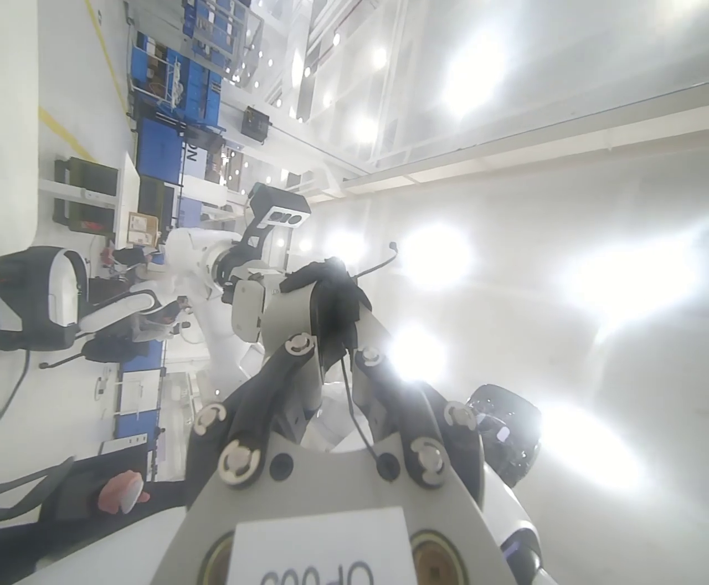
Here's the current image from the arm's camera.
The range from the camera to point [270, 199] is 0.3 m.
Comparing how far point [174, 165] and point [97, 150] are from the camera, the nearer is point [97, 150].
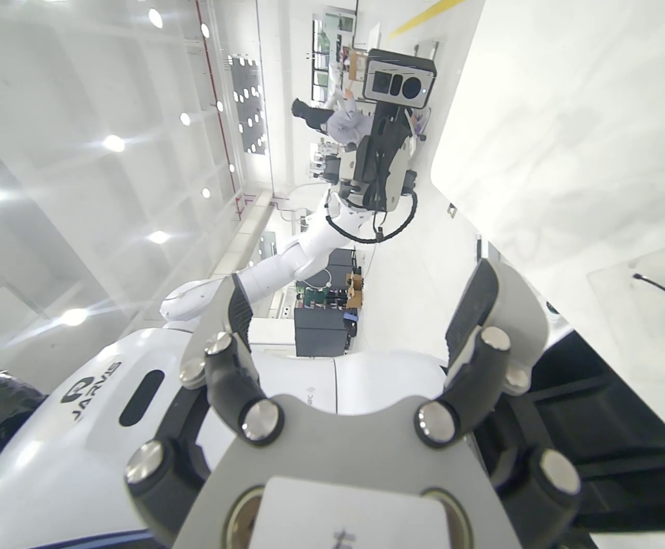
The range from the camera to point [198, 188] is 5.7 m.
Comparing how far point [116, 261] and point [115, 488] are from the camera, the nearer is point [115, 488].
